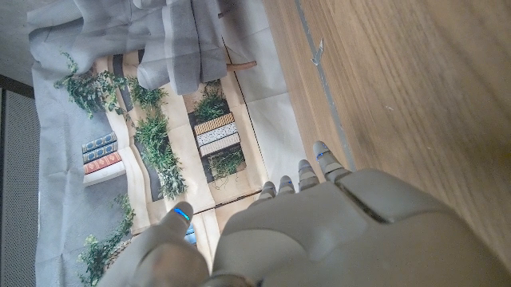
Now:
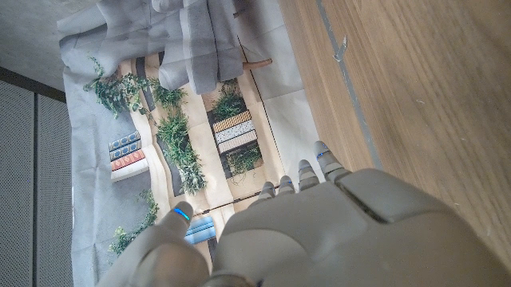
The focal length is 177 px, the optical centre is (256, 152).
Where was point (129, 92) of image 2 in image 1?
[105, 90]
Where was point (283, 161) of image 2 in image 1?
[266, 165]
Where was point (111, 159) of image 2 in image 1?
[84, 162]
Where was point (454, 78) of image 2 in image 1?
[419, 85]
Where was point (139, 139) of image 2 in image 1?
[115, 140]
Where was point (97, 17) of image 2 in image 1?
[72, 11]
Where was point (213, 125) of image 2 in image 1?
[195, 127]
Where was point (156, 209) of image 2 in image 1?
[133, 215]
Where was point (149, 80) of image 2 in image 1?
[127, 79]
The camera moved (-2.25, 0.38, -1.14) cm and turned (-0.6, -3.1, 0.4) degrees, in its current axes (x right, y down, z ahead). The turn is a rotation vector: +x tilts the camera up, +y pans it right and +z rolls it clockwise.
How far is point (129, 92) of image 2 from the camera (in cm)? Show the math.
Same point in image 1: (105, 90)
Lens distortion: small, but non-square pixels can throw off triangulation
Estimated depth ≈ 60.3 cm
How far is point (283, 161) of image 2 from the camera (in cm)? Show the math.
Same point in image 1: (266, 165)
Lens distortion: small
With the camera's turn undone = (266, 165) rotated by (0.6, 3.1, -0.4) degrees = (276, 163)
Disparity in x = 276 - 283 = -7 px, too small to triangulate
Estimated depth ≈ 53.6 cm
